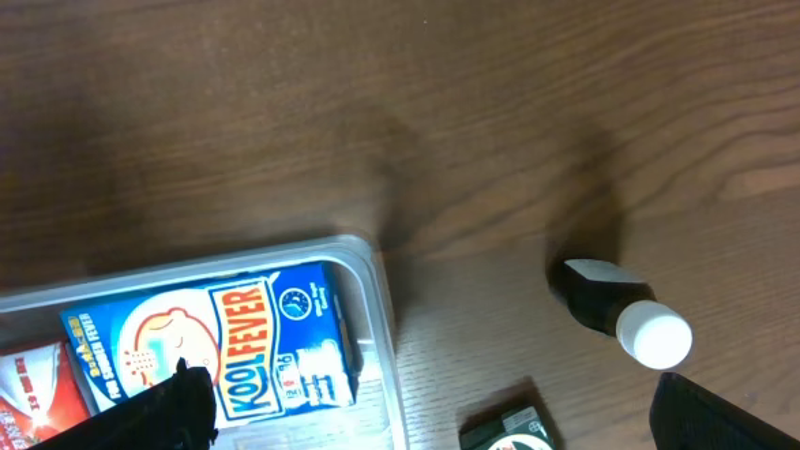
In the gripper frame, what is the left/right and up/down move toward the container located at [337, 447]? You point straight at the container located at [337, 447] after moving 2.9 inches to the left and 8.5 inches down.
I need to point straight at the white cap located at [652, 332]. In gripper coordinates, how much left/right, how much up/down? The sideways and vertical offset from the gripper's axis to the white cap located at [652, 332] is 4.1 inches to the right and 2.1 inches down.
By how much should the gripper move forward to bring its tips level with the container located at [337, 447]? The forward distance from the fingertips along the gripper's axis to the container located at [337, 447] is 6.8 inches.
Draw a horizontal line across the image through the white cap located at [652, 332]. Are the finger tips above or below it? In the image, the finger tips are below the white cap located at [652, 332].
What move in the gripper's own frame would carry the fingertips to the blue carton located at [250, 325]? In the end effector's own frame, reaching the blue carton located at [250, 325] takes a move of 4.7 inches to the left, 3.8 inches down and 6.6 inches forward.
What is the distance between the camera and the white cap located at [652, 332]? The white cap located at [652, 332] has a depth from the camera of 8.3 inches.
